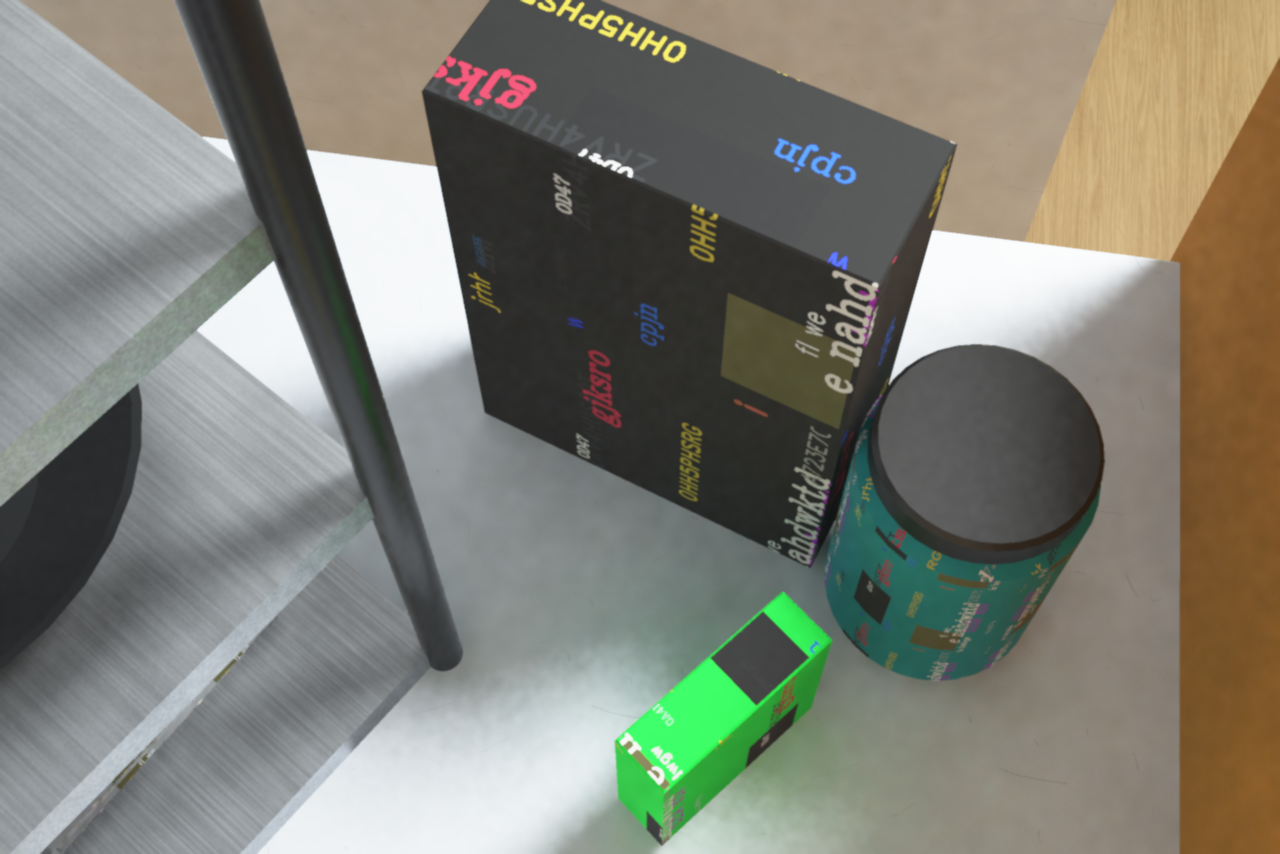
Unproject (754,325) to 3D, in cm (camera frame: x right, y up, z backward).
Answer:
(3.7, 3.2, -50.1)

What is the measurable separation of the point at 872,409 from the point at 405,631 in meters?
0.204

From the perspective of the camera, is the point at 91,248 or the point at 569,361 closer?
the point at 91,248

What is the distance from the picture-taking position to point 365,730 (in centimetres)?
60.3

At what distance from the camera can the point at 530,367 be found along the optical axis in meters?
0.611

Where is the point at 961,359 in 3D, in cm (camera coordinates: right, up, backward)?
(11.0, 2.3, -53.5)

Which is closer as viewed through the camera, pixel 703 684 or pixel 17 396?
pixel 17 396

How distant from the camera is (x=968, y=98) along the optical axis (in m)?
1.162

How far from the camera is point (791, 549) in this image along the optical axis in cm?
63.2

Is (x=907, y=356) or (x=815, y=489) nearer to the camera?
(x=815, y=489)

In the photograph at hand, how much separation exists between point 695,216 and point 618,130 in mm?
37

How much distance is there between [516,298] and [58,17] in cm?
84.6

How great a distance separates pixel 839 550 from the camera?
23.08 inches

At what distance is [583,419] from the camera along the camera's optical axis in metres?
0.627

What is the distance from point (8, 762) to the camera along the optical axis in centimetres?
44.1

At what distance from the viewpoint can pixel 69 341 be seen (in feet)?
1.096

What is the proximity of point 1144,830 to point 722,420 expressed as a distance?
8.81 inches
